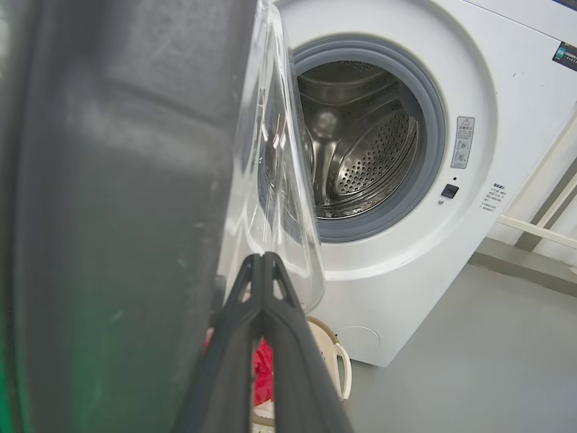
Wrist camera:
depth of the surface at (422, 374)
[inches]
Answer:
Approx. 30 inches.
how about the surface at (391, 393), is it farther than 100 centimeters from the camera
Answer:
No.
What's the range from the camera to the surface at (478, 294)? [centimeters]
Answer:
Approx. 116 centimeters.
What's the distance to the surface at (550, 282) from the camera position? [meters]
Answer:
Approx. 1.37 meters.
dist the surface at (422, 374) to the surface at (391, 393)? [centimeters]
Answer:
Approx. 12 centimeters.
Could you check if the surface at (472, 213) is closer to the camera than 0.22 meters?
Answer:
No.
